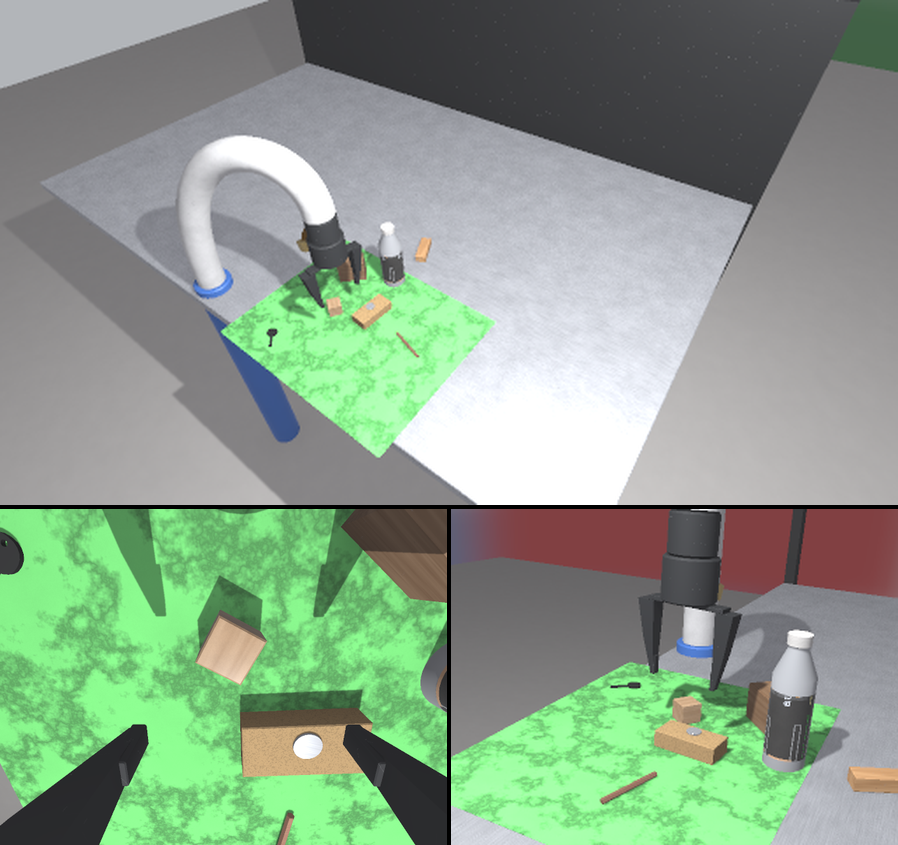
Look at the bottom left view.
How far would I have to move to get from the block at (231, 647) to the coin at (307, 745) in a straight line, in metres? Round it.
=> 0.09 metres
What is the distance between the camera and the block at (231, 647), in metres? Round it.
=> 0.15 metres
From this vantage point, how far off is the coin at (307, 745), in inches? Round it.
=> 7 inches
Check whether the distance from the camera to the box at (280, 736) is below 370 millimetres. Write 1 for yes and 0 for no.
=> 1
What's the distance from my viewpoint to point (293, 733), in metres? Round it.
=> 0.18 metres
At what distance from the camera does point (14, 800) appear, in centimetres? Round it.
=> 121 centimetres
